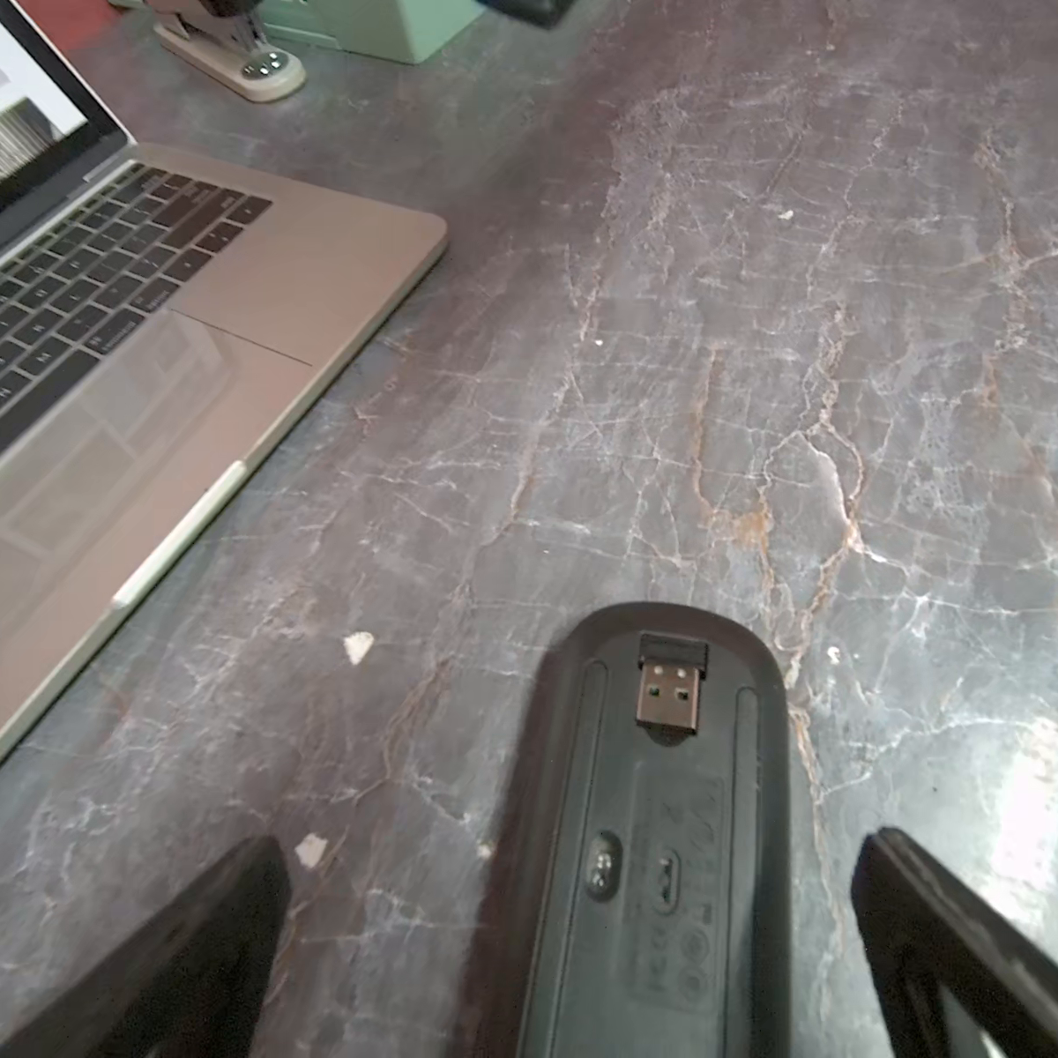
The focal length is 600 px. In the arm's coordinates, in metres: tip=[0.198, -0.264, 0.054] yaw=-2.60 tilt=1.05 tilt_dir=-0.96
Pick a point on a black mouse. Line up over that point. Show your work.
Black mouse: at (656, 899)
Where the gripper would land: (585, 870)
Gap right in the image ≈ 0.013 m
Gap up in the image ≈ -0.004 m
Image right, in the arm's axes = (cos(yaw), sin(yaw)) = (cos(-2.60), sin(-2.60)) = (-0.857, -0.516)
Image up, in the arm's axes = (-sin(yaw), cos(yaw)) = (0.516, -0.857)
Move = gap right × image right + gap up × image up = 0.013 × (-0.857, -0.516) + (-0.004) × (0.516, -0.857) = (-0.013, -0.003) m
Target = tip + move = (0.198, -0.264) + (-0.013, -0.003) = (0.185, -0.267) m
Length of the move = √((-0.013)² + (-0.003)²) = 0.013 m
Lined up already (within 0.02 m)? 0.013 < 0.02, so yes
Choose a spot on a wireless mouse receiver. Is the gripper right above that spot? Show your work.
Wireless mouse receiver: at (670, 684)
Where the gripper would land: (585, 870)
Gap right in the image ≈ 0.019 m
Gap up in the image ≈ 0.033 m
Image right, in the arm's axes = (cos(yaw), sin(yaw)) = (cos(-2.60), sin(-2.60)) = (-0.857, -0.516)
Image up, in the arm's axes = (-sin(yaw), cos(yaw)) = (0.516, -0.857)
Move = gap right × image right + gap up × image up = 0.019 × (-0.857, -0.516) + 0.033 × (0.516, -0.857) = (0.001, -0.038) m
Target = tip + move = (0.198, -0.264) + (0.001, -0.038) = (0.199, -0.302) m
Length of the move = √(0.001² + (-0.038)²) = 0.038 m
Lined up (within 0.02 m)? 0.038 ≥ 0.02, so no
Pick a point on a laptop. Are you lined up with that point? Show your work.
Laptop: at (4, 475)
Where the gripper would land: (585, 870)
Gap right in the image ≈ -0.205 m
Gap up in the image ≈ 0.119 m
Image right, in the arm's axes = (cos(yaw), sin(yaw)) = (cos(-2.60), sin(-2.60)) = (-0.857, -0.516)
Image up, in the arm's axes = (-sin(yaw), cos(yaw)) = (0.516, -0.857)
Move = gap right × image right + gap up × image up = -0.205 × (-0.857, -0.516) + 0.119 × (0.516, -0.857) = (0.237, 0.004) m
Target = tip + move = (0.198, -0.264) + (0.237, 0.004) = (0.435, -0.260) m
Length of the move = √(0.237² + 0.004²) = 0.237 m
Lined up (within 0.02 m)? 0.237 ≥ 0.02, so no
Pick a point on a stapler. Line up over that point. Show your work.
Stapler: at (243, 55)
Where the gripper would land: (585, 870)
Gap right in the image ≈ -0.196 m
Gap up in the image ≈ 0.398 m
Image right, in the arm's axes = (cos(yaw), sin(yaw)) = (cos(-2.60), sin(-2.60)) = (-0.857, -0.516)
Image up, in the arm's axes = (-sin(yaw), cos(yaw)) = (0.516, -0.857)
Move = gap right × image right + gap up × image up = -0.196 × (-0.857, -0.516) + 0.398 × (0.516, -0.857) = (0.373, -0.240) m
Target = tip + move = (0.198, -0.264) + (0.373, -0.240) = (0.571, -0.504) m
Length of the move = √(0.373² + (-0.240)²) = 0.444 m
Lined up already (within 0.02 m)? 0.444 ≥ 0.02, so no
